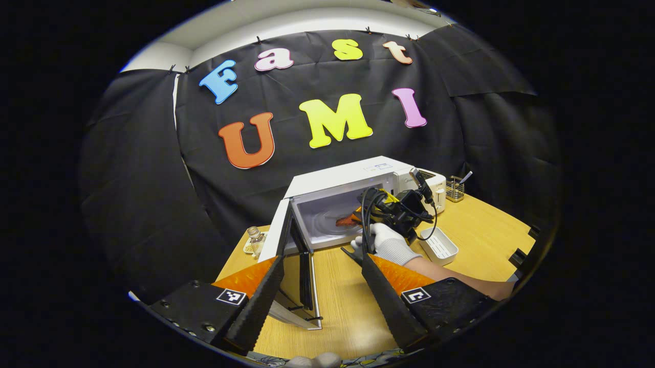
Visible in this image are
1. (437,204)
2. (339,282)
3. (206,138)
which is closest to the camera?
(339,282)

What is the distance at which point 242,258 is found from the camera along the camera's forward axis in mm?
505

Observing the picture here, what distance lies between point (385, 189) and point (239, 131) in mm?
719

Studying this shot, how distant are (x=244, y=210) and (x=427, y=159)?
3.550 feet

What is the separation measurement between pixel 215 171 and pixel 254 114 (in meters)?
0.38

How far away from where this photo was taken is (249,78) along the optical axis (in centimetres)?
62.1

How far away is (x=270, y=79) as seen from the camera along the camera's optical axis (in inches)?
25.54

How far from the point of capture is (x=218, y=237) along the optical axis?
73.7 cm

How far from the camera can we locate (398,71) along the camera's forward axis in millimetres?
685

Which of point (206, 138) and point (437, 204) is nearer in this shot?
point (437, 204)

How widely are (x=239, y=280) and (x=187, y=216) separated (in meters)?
0.80

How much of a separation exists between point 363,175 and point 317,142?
15.93 inches

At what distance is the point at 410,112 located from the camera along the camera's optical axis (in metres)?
0.76

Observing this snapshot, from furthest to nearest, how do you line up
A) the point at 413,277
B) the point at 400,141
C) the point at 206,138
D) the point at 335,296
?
1. the point at 400,141
2. the point at 206,138
3. the point at 335,296
4. the point at 413,277

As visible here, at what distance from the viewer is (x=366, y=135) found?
0.79m

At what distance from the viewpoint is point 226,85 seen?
0.60 meters

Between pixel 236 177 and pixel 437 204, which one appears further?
pixel 236 177

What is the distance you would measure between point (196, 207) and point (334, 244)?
719mm

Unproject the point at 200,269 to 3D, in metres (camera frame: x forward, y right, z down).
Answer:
(0.559, -0.651, 0.493)

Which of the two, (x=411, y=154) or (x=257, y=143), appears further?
(x=411, y=154)

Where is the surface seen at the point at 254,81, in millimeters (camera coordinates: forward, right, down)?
(632, -375, -627)

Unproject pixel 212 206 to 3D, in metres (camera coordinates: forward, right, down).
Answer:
(0.730, -0.610, 0.127)

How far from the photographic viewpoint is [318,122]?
2.471 ft
